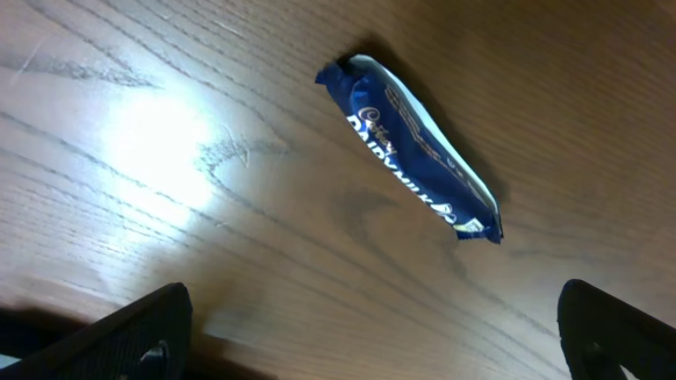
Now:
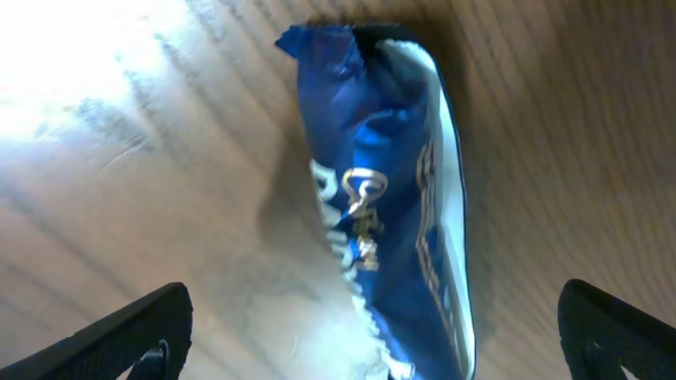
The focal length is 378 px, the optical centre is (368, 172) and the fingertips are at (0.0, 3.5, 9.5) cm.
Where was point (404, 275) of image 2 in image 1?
[416, 155]
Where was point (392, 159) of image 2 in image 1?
[372, 99]
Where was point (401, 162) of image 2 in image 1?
[378, 99]
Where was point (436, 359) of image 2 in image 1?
[458, 196]
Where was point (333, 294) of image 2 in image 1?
[401, 197]
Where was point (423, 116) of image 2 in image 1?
[376, 77]
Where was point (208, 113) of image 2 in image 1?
[303, 125]
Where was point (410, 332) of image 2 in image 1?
[436, 185]
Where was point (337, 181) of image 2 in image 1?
[358, 119]
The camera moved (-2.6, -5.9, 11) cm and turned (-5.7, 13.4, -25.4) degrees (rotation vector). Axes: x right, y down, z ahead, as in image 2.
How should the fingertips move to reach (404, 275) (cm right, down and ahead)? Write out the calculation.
Match in image 1: (416, 155)
Lens distortion: small
Corrected for the turn = (416, 155) rotated by (5.7, -13.4, 25.4) degrees = (341, 121)
Shift in y = 121 − 275 = -154 px
Pixels from centre = 121 − 172 = -51 px
Depth = (focal length × move down − pixels from centre × move ahead) ÷ shift = (378 × (-5.9) − (-51) × 11) ÷ (-154) = (-2230.2 − (-561)) ÷ (-154) = -1669.2 ÷ (-154) = 10.8 cm
Right of the camera = (x − centre x) × depth ÷ focal length = (404 − 368) × 10.8 ÷ 378 = 1.0 cm
Down from the camera = (y − centre y) × depth ÷ focal length = (275 − 172) × 10.8 ÷ 378 = 2.9 cm
From the fingertips = (right, down, depth) − fingertips = (1.0, 2.9, 10.8) − (0.0, 3.5, 9.5) = (1.0, -0.6, 1.3) cm
Between the fingers? maybe
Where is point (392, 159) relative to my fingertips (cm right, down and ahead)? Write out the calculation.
Match in image 1: (372, 99)
Lens distortion: small
Corrected for the turn = (372, 99) rotated by (5.7, -13.4, 25.4) degrees = (325, 48)
Shift in y = 48 − 159 = -111 px
Pixels from centre = 48 − 172 = -124 px
Depth = (focal length × move down − pixels from centre × move ahead) ÷ shift = (378 × (-5.9) − (-124) × 11) ÷ (-111) = (-2230.2 − (-1364)) ÷ (-111) = -866.2 ÷ (-111) = 7.8 cm
Right of the camera = (x − centre x) × depth ÷ focal length = (392 − 368) × 7.8 ÷ 378 = 0.5 cm
Down from the camera = (y − centre y) × depth ÷ focal length = (159 − 172) × 7.8 ÷ 378 = -0.3 cm
From the fingertips = (right, down, depth) − fingertips = (0.5, -0.3, 7.8) − (0.0, 3.5, 9.5) = (0.5, -3.8, -1.7) cm
Between the fingers? no
